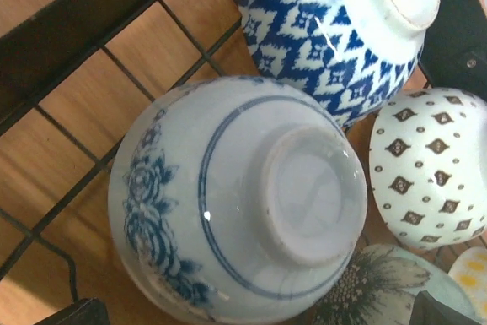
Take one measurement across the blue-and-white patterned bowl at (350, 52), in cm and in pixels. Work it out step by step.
Actual span ≈ 8.3 cm
Edge pixels: (255, 62), (416, 62)
Span in the image = 416 − 255 = 161 px
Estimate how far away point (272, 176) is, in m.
0.103
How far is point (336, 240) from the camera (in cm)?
11.6
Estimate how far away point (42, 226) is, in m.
0.121
